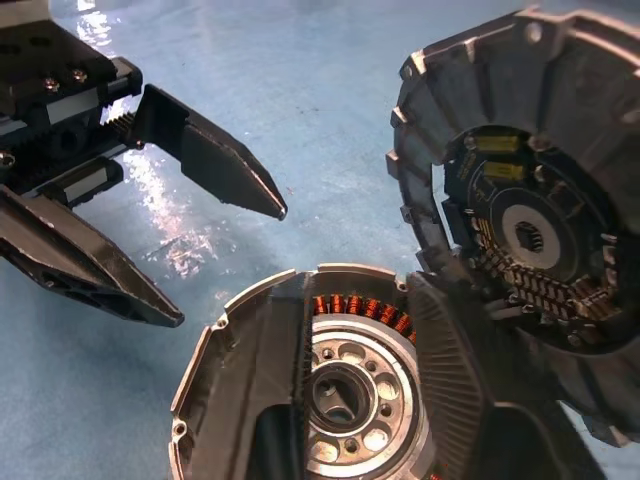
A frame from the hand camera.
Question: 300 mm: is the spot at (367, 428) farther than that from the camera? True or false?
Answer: False

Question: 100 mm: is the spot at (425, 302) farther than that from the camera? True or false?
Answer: False

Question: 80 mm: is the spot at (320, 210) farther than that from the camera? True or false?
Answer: True

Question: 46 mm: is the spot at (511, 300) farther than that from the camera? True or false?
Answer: True

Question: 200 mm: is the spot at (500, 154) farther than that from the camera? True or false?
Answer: False

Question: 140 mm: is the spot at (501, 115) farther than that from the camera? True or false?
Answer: False

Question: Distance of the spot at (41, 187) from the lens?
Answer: 137 mm

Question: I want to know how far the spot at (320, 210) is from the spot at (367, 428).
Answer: 118 mm

